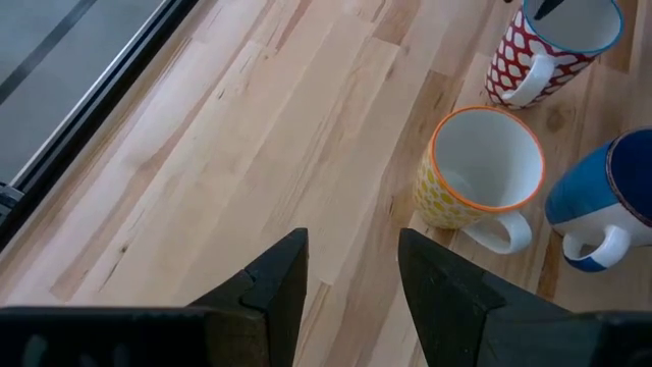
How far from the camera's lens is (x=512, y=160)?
26.9 cm

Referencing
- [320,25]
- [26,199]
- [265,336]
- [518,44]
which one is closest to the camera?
[265,336]

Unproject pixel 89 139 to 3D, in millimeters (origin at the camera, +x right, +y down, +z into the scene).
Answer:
(-271, -54, 371)

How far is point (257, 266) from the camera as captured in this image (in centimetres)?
7.7

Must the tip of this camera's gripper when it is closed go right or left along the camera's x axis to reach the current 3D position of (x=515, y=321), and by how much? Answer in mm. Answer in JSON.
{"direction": "right", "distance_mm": 21}

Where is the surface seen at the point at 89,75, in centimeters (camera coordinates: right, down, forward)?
(-104.9, -48.5, 143.2)

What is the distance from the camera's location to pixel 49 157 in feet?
1.142

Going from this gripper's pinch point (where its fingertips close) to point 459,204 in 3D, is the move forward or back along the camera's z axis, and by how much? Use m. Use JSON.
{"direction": "forward", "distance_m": 0.130}

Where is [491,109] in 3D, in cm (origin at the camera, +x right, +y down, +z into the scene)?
(12.7, -6.0, 25.6)

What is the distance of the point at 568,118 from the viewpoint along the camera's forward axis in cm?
37.2

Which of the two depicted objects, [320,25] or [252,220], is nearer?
[252,220]

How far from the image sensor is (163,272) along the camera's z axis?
1.053ft

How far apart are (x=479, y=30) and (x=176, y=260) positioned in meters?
0.448

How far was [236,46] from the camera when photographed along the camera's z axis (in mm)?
413

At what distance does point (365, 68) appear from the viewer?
1.310 feet

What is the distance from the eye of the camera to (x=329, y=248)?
0.327 m

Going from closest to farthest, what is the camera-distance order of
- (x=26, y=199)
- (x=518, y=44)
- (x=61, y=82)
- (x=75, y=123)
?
1. (x=518, y=44)
2. (x=26, y=199)
3. (x=75, y=123)
4. (x=61, y=82)

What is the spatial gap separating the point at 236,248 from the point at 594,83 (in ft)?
1.480

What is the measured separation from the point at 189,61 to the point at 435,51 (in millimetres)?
305

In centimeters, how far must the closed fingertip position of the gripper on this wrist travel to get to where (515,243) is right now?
18.2

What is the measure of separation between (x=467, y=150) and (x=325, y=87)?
0.179 metres

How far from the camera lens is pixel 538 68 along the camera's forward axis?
286 millimetres

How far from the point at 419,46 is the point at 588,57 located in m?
0.183

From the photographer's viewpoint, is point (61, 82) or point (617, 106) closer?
point (617, 106)

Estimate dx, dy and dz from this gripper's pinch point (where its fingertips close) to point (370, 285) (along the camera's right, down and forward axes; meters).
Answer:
(0.030, 0.076, 0.205)

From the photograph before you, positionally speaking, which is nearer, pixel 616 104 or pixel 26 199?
pixel 26 199

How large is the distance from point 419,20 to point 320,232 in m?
0.303
